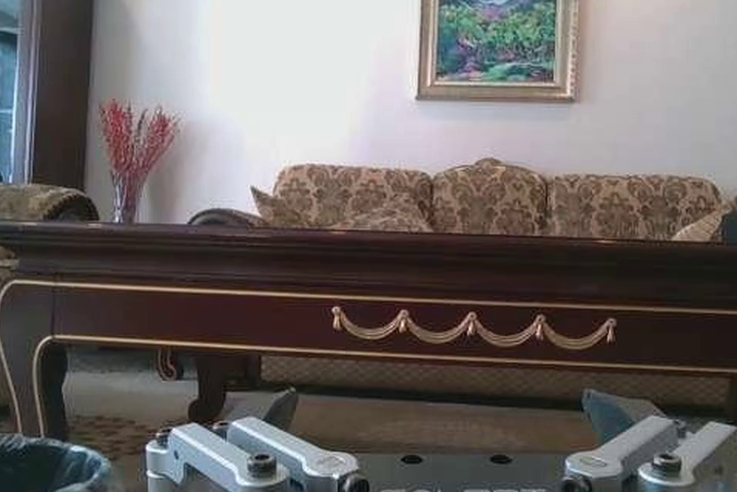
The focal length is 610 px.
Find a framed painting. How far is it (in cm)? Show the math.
Pixel: (497, 31)
Opposite edges: (421, 34), (575, 38)
Apparent size = sqrt((575 - 421)^2 + (38 - 34)^2) = 154 px
True size ≈ 77.7 cm
Depth = focal length * true size / apparent size = 610 * 77.7 / 154 = 307.8 cm
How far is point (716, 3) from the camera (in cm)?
297.3
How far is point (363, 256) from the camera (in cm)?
97.7
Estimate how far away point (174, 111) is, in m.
3.236
